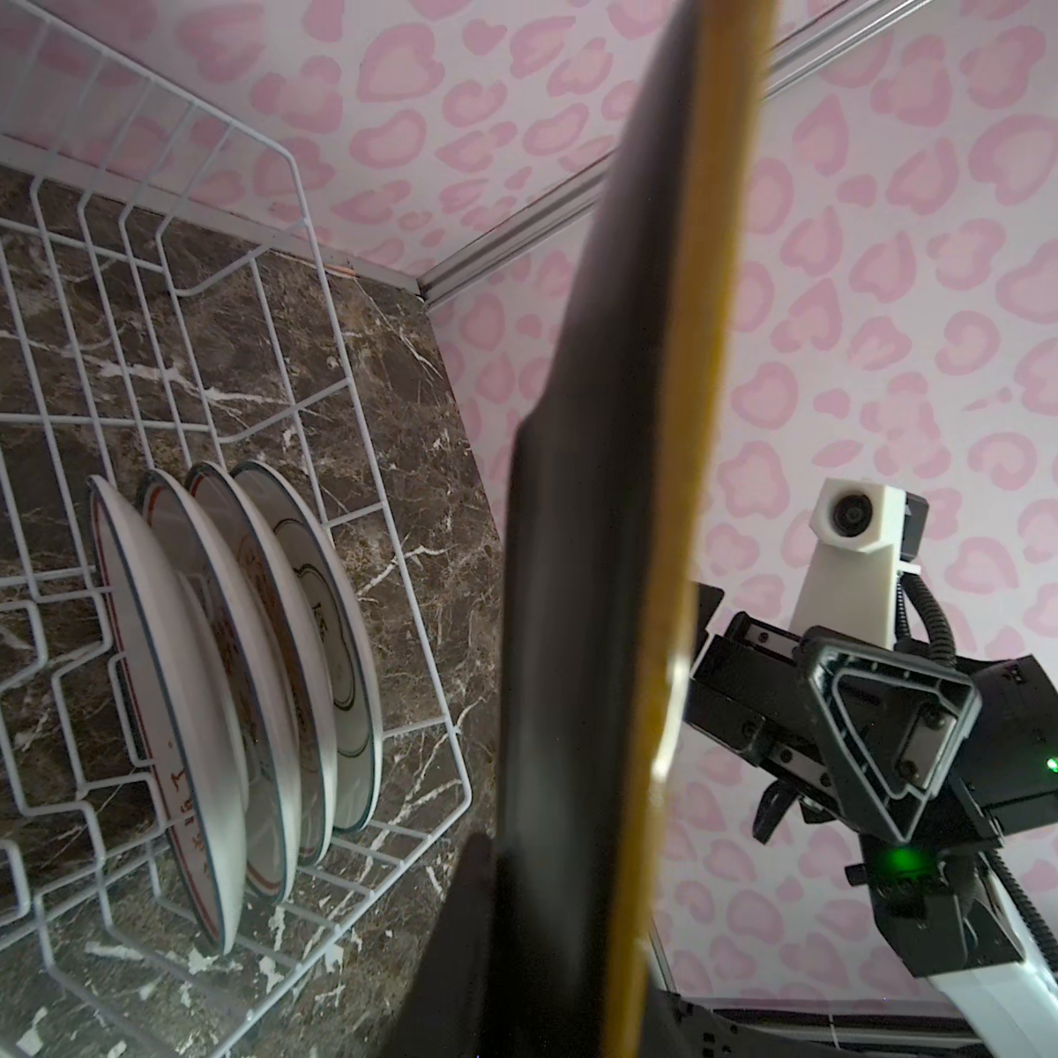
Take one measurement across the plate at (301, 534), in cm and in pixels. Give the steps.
Actual span ≈ 15.9 cm
Opposite edges: (277, 472), (373, 811)
Span in the image = √((373 − 277)² + (811 − 472)²) = 352 px
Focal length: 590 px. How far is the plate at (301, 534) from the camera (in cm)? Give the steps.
Distance from the camera = focal length × actual span ÷ span in the image = 590 × 15.9 ÷ 352 = 26.7 cm
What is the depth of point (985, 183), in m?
0.582
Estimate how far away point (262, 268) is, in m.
0.537
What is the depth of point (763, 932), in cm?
79.5
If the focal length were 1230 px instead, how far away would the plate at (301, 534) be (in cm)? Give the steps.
Distance from the camera = focal length × actual span ÷ span in the image = 1230 × 15.9 ÷ 352 = 55.6 cm
